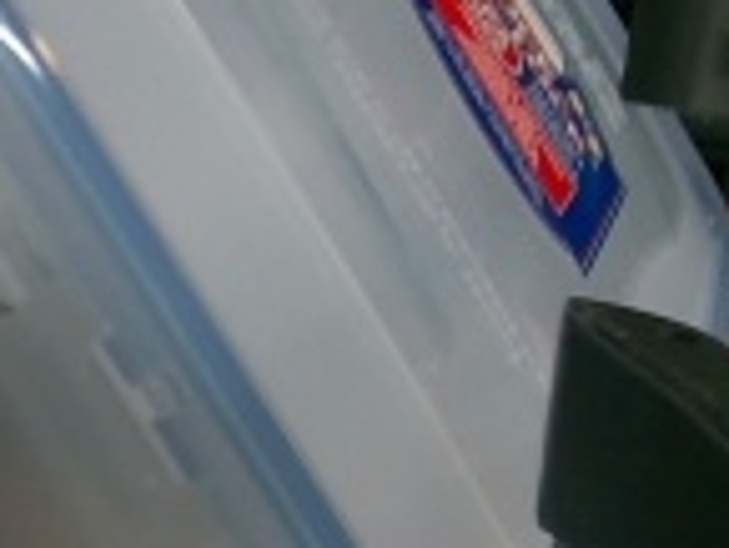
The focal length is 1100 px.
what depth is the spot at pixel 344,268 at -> 105 mm
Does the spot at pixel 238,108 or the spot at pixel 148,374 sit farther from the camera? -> the spot at pixel 238,108
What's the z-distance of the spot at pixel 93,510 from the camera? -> 87 mm
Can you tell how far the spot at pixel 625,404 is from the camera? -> 89 mm
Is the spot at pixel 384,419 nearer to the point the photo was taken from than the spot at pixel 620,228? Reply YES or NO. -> YES
